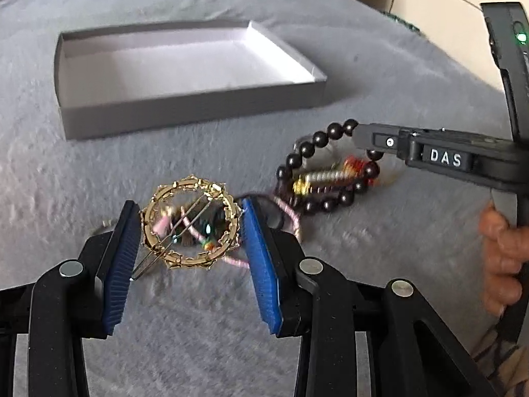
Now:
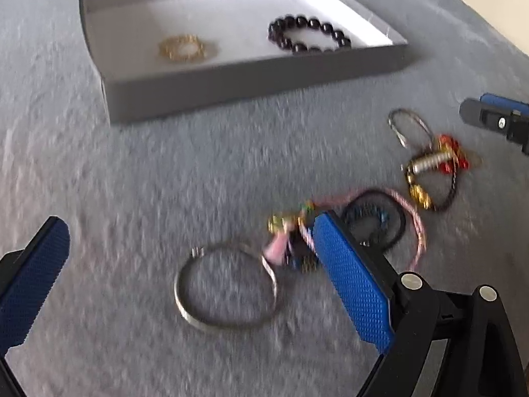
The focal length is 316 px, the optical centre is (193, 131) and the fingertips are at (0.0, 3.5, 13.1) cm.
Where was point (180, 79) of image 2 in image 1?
[119, 108]
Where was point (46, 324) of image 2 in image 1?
[1, 260]
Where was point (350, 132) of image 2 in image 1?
[251, 152]
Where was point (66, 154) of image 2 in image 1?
[33, 157]
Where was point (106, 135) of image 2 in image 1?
[63, 147]
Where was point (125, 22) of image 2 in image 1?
[91, 66]
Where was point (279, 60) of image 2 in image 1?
[202, 94]
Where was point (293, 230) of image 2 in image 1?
[175, 215]
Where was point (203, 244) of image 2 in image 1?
[112, 219]
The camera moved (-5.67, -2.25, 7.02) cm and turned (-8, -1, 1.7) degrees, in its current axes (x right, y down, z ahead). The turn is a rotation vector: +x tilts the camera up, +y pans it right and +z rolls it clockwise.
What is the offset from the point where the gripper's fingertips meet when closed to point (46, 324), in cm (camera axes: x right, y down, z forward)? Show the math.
Match in image 1: (1, 260)
Lens distortion: large, but it mostly cancels out here
With the camera's turn undone = (1, 260) rotated by (8, 1, -1.7) degrees = (20, 215)
Parallax in y = 215 − 324 = -109 px
Pixels from centre = 215 − 131 = 84 px
Depth = (focal length × move down − pixels from centre × move ahead) / parallax = (316 × (-2.25) − 84 × 7.02) / (-109) = (-711 − 589.68) / (-109) = -1300.68 / (-109) = 11.9 cm
Right of the camera ≈ -7.1 cm
Down from the camera ≈ 9.3 cm
From the fingertips = (right, down, depth) − fingertips = (-7.1, 9.3, 11.9) − (0.0, 3.5, 13.1) = (-7.1, 5.8, -1.2) cm
If I closed now, would that point be between the fingertips? no
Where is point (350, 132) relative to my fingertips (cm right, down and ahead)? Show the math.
Match in image 1: (251, 152)
Lens distortion: too large to triangulate
Depth ≈ 20.9 cm
Right of the camera ≈ 11.4 cm
Down from the camera ≈ 0.0 cm
From the fingertips = (right, down, depth) − fingertips = (11.4, 0.0, 20.9) − (0.0, 3.5, 13.1) = (11.4, -3.5, 7.8) cm
If I closed now, would that point be between the fingertips? no
